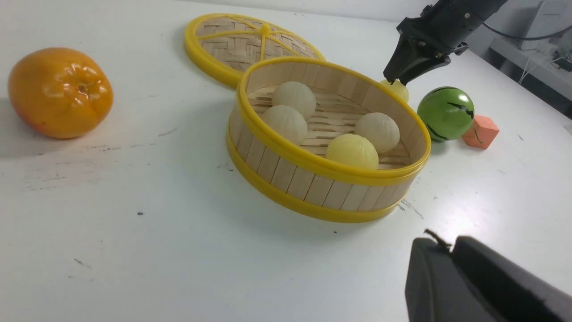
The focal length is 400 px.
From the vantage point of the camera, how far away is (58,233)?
30.4 cm

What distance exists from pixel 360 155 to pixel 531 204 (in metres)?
0.291

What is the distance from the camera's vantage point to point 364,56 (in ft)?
2.515

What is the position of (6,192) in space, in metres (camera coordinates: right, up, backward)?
(-0.222, -0.021, -0.318)

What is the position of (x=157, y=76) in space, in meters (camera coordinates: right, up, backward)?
(-0.162, 0.111, -0.502)

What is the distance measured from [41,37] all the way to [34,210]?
0.282m

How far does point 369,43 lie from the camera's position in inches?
32.82

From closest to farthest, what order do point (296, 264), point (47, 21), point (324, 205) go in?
point (296, 264)
point (324, 205)
point (47, 21)

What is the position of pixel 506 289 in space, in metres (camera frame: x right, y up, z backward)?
(0.049, -0.027, -0.090)

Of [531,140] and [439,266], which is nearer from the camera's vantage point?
[439,266]

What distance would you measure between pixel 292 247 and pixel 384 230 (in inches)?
4.22

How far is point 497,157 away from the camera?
60.7 centimetres

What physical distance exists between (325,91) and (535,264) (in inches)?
12.46

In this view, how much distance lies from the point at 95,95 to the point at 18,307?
0.186 metres

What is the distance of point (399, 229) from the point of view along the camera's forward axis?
419 mm

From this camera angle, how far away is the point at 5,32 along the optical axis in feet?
1.572

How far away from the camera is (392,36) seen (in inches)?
35.82

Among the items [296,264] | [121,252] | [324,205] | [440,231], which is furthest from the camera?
[440,231]

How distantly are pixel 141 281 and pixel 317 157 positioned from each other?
174 millimetres

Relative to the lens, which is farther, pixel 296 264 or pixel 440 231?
pixel 440 231

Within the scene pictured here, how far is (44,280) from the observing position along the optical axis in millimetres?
275

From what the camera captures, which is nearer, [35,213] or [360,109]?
[35,213]

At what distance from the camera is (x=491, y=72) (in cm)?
92.9
